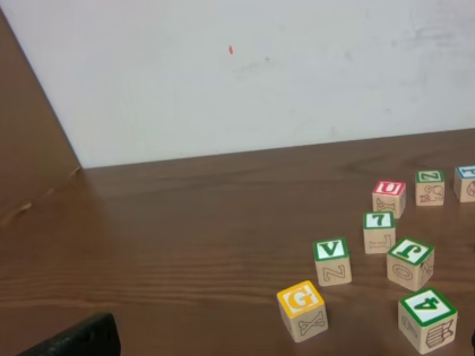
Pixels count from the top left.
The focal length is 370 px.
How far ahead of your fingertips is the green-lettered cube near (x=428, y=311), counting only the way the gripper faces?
That'd be 12.9 cm.
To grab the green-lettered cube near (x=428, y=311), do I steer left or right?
Looks like right.
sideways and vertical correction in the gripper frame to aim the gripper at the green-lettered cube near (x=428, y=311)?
It's 9.6 cm to the right and 11.0 cm down in the gripper's frame.
